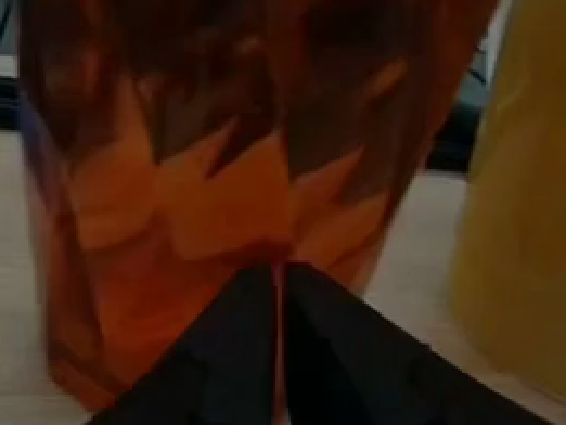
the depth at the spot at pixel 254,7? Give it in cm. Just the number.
9.0

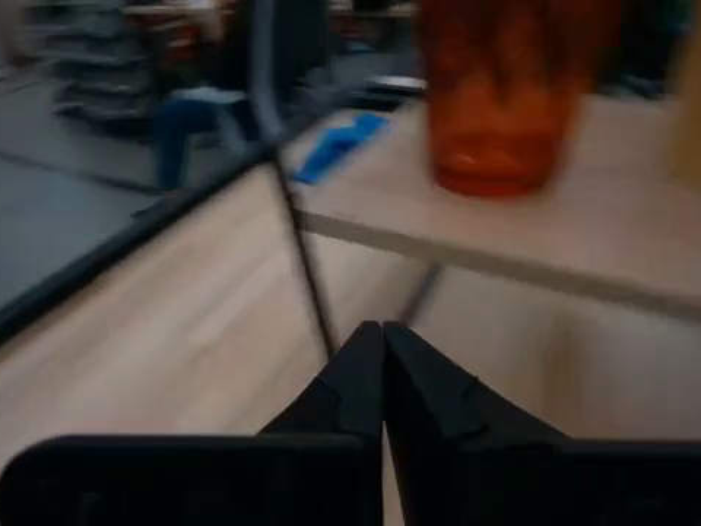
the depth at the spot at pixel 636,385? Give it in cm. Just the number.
30.1

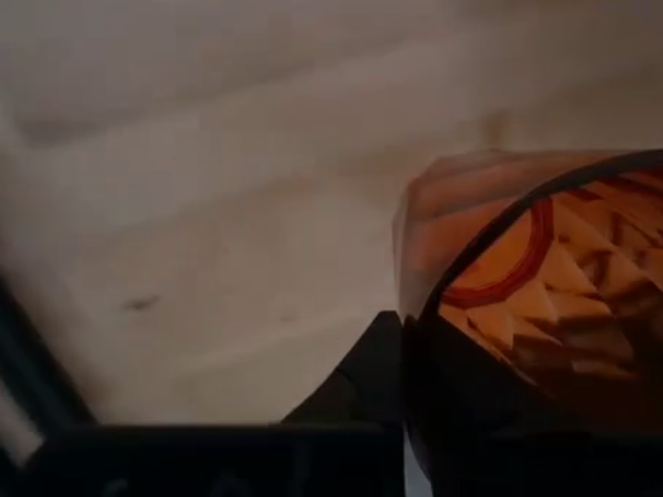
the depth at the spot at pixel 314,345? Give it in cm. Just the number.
29.2

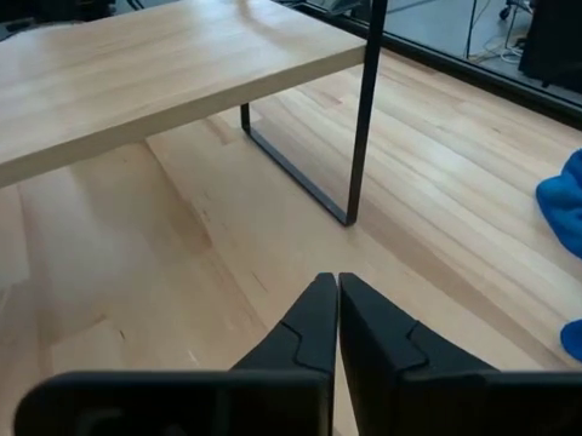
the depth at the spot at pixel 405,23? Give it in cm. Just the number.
316.4

